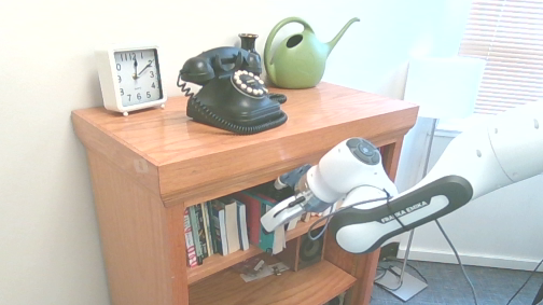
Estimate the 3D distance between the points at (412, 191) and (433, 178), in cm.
3.8
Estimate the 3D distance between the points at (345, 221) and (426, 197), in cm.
14.3
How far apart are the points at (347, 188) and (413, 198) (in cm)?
15.6
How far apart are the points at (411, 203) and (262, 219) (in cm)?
31.6
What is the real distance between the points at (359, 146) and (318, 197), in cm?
13.4
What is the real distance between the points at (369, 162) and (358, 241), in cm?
14.5
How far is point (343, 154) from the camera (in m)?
0.80
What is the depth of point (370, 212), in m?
0.74
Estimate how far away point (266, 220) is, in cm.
90.1
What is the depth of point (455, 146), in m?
0.69
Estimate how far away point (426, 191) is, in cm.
68.6
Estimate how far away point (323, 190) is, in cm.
85.2
